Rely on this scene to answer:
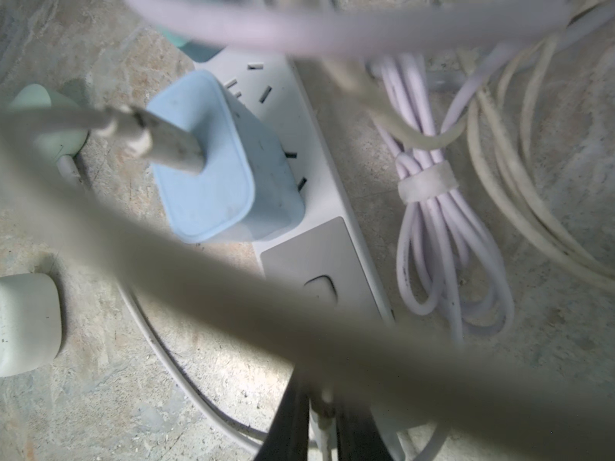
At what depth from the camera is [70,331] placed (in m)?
0.18

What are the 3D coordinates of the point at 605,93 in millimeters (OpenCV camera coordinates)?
(126, -54, 104)

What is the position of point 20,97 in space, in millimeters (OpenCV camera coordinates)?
(-188, -81, 175)

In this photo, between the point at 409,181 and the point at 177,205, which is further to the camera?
the point at 409,181

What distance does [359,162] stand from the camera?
0.13 metres

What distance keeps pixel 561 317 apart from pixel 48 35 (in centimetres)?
37.1

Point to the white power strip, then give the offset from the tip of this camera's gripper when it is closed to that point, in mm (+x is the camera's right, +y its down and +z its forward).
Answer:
[319, 200], offset (1, -61, 9)

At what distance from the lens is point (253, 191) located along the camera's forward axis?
0.07 m

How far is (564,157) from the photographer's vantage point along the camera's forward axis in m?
0.11

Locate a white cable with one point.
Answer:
(220, 287)

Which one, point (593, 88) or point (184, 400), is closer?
point (593, 88)

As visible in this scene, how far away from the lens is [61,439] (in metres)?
0.18

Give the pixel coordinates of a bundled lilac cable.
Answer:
(432, 223)

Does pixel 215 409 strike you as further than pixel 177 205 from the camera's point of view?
Yes

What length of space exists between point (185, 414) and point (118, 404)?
51 mm

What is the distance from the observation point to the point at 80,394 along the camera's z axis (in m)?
0.18

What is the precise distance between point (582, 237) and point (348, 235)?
98mm

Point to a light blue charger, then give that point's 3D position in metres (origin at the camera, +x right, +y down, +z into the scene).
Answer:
(216,175), at (-0.024, -0.014, 0.069)

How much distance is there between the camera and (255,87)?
0.379 ft

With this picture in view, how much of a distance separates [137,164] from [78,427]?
16.7cm

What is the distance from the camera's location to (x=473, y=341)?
11.2cm
